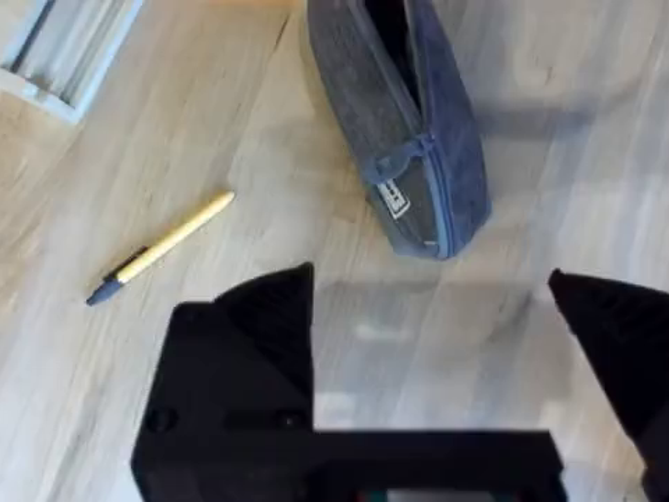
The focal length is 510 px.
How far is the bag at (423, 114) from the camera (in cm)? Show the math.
Real span ≈ 8.4 cm
Opposite edges: (346, 140), (469, 99)
Span in the image = √((469 - 346)² + (140 - 99)²) = 130 px
Depth = focal length × real span / span in the image = 510 × 8.4 / 130 = 33.0 cm
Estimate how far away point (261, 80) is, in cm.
42.1
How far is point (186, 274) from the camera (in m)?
0.406
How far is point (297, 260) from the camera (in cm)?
39.3
